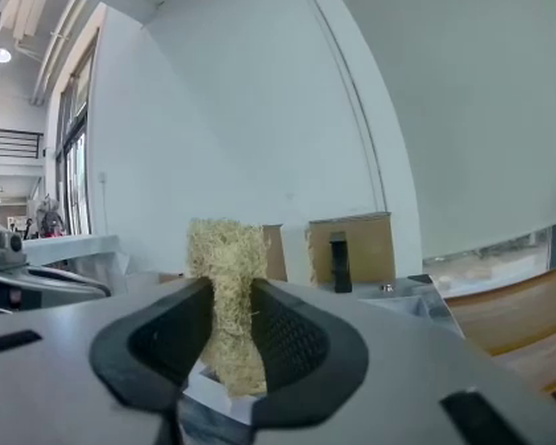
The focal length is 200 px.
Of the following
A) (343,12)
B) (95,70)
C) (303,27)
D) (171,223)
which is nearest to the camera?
(343,12)

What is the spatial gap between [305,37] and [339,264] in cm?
84.8

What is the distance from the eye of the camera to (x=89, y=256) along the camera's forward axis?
0.867m

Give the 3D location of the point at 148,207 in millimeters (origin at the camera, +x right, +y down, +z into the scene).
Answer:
(-792, -72, 1073)

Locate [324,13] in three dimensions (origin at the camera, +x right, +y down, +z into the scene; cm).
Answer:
(23.4, -79.0, 53.7)

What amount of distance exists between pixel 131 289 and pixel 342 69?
1.451 metres

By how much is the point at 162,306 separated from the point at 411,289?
0.631m

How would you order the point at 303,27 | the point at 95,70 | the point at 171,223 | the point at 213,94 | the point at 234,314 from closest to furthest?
the point at 234,314
the point at 303,27
the point at 213,94
the point at 171,223
the point at 95,70

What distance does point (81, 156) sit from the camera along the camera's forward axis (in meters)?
2.061

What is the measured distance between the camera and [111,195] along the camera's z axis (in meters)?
1.264

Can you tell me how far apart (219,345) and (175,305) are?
54mm

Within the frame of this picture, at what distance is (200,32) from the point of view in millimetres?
762

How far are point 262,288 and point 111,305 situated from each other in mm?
66

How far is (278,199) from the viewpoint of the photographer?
769 mm

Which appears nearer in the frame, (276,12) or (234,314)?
(234,314)

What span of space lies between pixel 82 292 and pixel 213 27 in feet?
4.217

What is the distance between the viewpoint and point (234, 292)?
98 mm

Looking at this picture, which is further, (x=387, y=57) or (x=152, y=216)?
(x=152, y=216)

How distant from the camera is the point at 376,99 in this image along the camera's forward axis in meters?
0.561

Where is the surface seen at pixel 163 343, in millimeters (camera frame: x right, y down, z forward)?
(-41, 49, 66)

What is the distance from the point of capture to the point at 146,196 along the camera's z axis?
3.515ft

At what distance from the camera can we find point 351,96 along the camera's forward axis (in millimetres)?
603
